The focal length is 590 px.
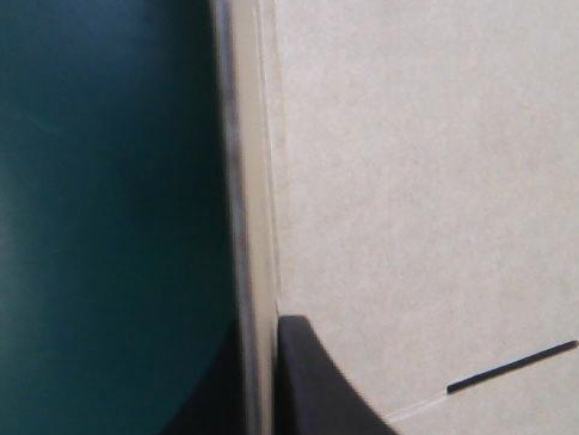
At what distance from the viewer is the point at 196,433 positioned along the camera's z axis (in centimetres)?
7.7

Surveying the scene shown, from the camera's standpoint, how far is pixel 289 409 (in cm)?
9.0

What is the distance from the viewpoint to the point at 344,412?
3.23 inches

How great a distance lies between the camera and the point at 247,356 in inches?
3.88

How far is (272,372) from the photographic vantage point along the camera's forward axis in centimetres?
10.6

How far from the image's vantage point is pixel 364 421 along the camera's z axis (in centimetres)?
8.0

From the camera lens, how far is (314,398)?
0.085m

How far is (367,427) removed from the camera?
7.9 cm

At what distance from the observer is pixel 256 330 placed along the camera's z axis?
4.29 inches
